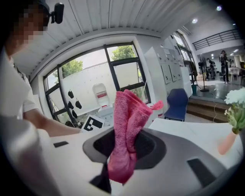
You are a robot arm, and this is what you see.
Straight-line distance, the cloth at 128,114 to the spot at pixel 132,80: 1.77 meters.
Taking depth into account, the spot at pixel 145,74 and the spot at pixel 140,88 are 0.44 meters apart.
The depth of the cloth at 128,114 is 0.09 meters.
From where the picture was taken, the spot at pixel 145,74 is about 1.68 meters away.
